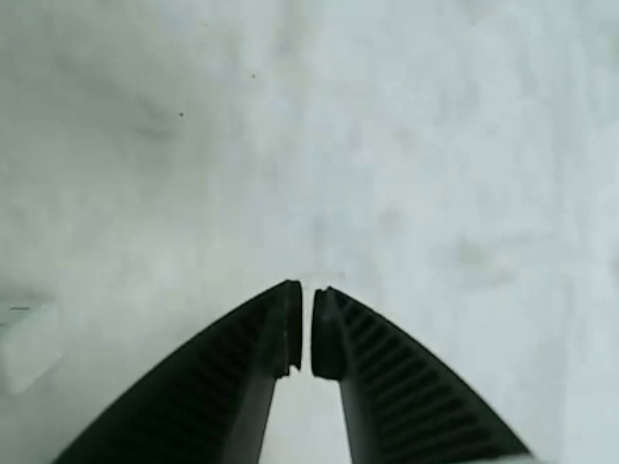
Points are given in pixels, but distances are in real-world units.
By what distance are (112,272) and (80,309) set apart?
0.058 feet

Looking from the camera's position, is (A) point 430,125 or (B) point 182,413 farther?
(A) point 430,125

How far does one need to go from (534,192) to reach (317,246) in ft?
0.23

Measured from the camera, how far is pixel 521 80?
0.17 meters

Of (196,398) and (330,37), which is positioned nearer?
(196,398)

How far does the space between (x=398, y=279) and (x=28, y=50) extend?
133mm

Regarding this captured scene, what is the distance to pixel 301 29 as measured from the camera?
6.85 inches

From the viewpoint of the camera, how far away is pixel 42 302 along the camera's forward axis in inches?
8.01

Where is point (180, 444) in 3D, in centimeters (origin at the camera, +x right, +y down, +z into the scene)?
(-1.8, 3.1, 8.7)

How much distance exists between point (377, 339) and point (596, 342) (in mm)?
115

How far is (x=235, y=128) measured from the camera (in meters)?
0.18

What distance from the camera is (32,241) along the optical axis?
199mm

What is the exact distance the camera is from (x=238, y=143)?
0.18 metres

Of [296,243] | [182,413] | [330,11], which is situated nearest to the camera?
[182,413]

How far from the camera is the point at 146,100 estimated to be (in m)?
0.18

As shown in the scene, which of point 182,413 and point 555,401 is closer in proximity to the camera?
point 182,413

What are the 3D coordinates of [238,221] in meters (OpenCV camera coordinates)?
(-0.023, -0.003, 0.192)

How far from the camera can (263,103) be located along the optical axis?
7.12 inches

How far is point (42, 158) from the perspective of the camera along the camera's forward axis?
19.1 centimetres

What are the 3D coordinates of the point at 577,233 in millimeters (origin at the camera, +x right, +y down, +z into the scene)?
(86, 0, 185)

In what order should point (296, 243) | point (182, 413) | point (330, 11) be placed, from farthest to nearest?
1. point (296, 243)
2. point (330, 11)
3. point (182, 413)

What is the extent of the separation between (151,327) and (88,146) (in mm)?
63

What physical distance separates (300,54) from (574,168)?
0.09m
